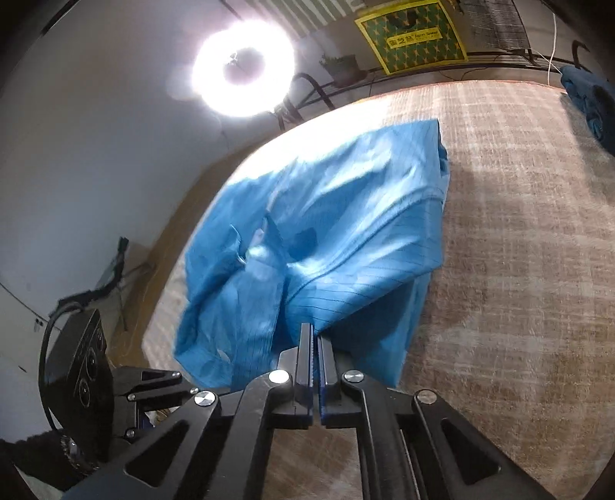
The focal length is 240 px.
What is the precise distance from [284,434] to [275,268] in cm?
12.2

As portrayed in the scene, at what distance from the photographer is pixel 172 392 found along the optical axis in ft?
0.440

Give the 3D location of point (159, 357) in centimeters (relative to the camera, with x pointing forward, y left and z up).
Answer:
(33.0, 25.7, -15.6)

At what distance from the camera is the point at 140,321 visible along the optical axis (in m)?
1.392

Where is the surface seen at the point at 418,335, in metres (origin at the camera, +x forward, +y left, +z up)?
(0.135, -0.070, -0.043)

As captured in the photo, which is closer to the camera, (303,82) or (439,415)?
(439,415)

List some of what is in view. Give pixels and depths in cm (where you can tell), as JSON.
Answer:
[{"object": "ring light", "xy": [243, 67]}, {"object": "bed", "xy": [518, 230]}, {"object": "dark metal rack", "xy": [499, 57]}, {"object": "small potted plant", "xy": [340, 67], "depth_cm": 74.9}, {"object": "plain pale wall", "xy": [96, 134]}, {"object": "yellow-and-green box", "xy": [411, 37]}]

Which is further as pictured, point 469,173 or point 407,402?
point 469,173

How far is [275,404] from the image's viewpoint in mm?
68

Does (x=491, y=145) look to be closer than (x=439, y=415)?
No

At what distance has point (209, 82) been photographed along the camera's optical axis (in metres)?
0.478

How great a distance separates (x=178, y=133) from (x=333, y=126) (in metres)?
2.415

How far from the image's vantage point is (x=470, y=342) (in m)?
0.111

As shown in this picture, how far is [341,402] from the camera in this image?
0.071m

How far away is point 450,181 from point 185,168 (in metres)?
2.749

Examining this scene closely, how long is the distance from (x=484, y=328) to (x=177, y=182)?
109.83 inches

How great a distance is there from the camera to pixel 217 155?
218.8 cm

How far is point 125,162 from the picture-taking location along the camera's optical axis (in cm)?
170.3
